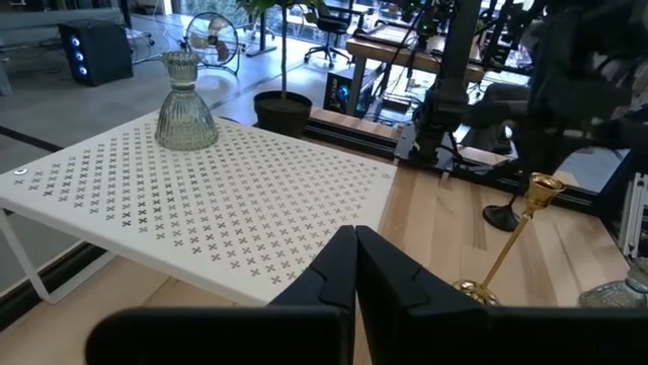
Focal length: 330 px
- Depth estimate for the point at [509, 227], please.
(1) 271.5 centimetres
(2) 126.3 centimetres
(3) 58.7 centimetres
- (3) 58.7 centimetres
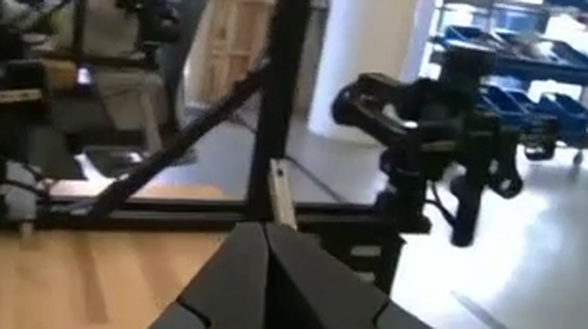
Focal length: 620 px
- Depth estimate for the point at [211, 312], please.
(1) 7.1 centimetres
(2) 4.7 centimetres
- (1) 7.1 centimetres
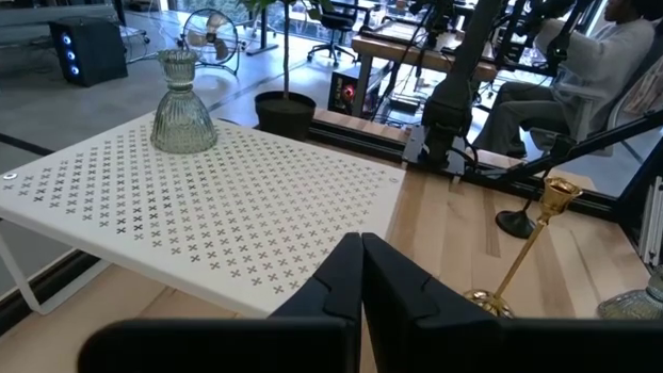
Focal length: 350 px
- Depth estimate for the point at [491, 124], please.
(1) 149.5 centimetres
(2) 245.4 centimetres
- (2) 245.4 centimetres
